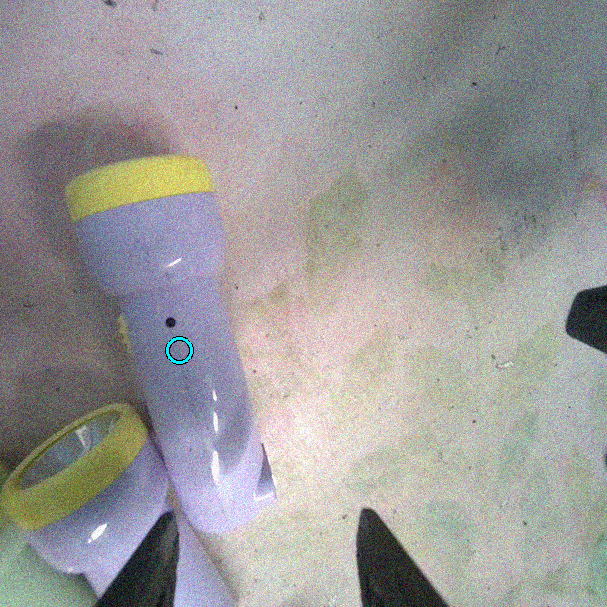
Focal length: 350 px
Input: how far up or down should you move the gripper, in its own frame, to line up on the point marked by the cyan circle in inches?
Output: Target offset 1.2 in up.
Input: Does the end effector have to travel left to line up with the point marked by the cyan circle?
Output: yes
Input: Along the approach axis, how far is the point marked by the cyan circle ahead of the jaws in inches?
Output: Something like 1.2 in.
